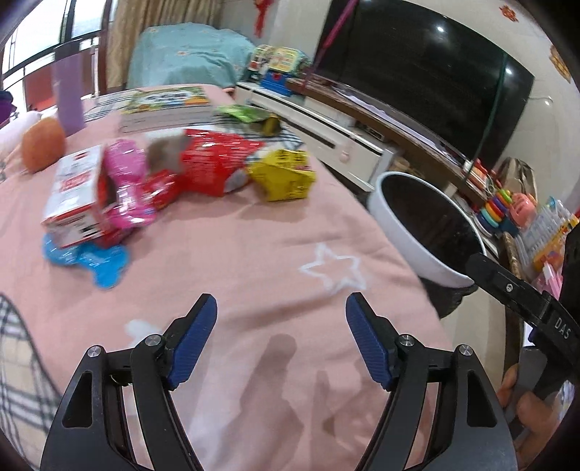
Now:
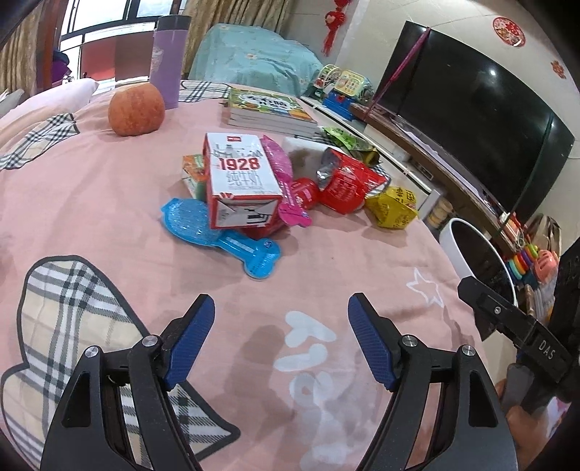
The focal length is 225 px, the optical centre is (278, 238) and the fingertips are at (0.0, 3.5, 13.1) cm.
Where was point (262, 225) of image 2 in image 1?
[99, 235]
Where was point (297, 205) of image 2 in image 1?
[143, 203]
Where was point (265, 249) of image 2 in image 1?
[114, 258]
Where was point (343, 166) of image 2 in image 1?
[198, 144]
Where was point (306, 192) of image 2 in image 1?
[159, 186]
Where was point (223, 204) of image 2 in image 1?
[54, 226]
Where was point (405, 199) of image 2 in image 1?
[290, 161]
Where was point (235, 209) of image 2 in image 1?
[66, 228]
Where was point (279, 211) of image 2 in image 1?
[110, 216]
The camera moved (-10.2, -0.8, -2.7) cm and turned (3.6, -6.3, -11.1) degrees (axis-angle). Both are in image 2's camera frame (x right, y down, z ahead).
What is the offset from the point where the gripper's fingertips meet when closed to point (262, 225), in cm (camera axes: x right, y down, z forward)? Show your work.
Match in image 1: (99, 235)
Lens distortion: too large to triangulate
Depth ≈ 16.6 cm
Right of the camera = (x − centre x) × depth / focal length = (262 − 278) × 16.6 / 225 = -1.2 cm
Down from the camera = (y − centre y) × depth / focal length = (225 − 238) × 16.6 / 225 = -1.0 cm
Offset = (right, down, depth) − fingertips = (-1.2, -1.0, 16.6) − (0.0, 3.5, 13.1) = (-1.2, -4.5, 3.5) cm
Between the fingers? no
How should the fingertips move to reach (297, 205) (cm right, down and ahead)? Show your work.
Match in image 1: (143, 203)
Lens distortion: too large to triangulate
Depth ≈ 19.1 cm
Right of the camera = (x − centre x) × depth / focal length = (297 − 278) × 19.1 / 225 = 1.6 cm
Down from the camera = (y − centre y) × depth / focal length = (205 − 238) × 19.1 / 225 = -2.8 cm
Offset = (right, down, depth) − fingertips = (1.6, -2.8, 19.1) − (0.0, 3.5, 13.1) = (1.6, -6.3, 6.0) cm
Between the fingers? no
